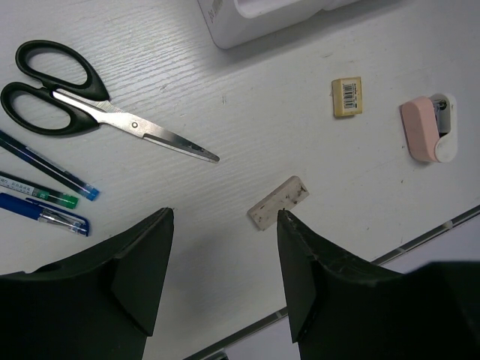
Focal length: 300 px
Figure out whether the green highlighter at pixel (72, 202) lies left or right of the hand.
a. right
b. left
b. left
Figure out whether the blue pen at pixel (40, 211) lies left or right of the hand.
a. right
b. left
b. left
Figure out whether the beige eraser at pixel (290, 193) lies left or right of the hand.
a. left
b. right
b. right
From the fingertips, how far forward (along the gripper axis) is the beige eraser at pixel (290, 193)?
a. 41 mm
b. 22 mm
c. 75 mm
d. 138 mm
c. 75 mm
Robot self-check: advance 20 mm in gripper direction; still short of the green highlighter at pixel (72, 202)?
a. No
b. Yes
b. Yes
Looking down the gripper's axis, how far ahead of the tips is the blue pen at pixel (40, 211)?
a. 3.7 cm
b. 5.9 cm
a. 3.7 cm
